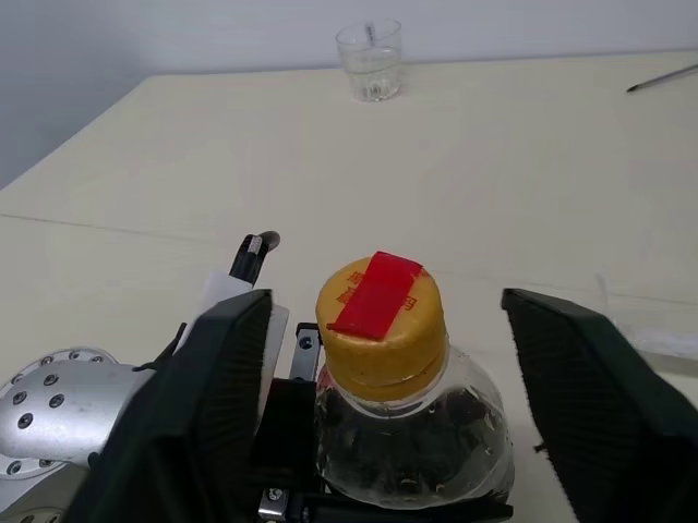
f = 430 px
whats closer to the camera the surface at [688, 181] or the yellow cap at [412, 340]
yellow cap at [412, 340]
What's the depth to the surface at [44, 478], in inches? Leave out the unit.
5.9
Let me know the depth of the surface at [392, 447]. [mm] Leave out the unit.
112
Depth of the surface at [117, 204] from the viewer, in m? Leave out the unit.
0.538
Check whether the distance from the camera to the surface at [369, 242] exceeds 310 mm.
Yes.
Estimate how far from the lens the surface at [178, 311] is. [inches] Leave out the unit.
15.5
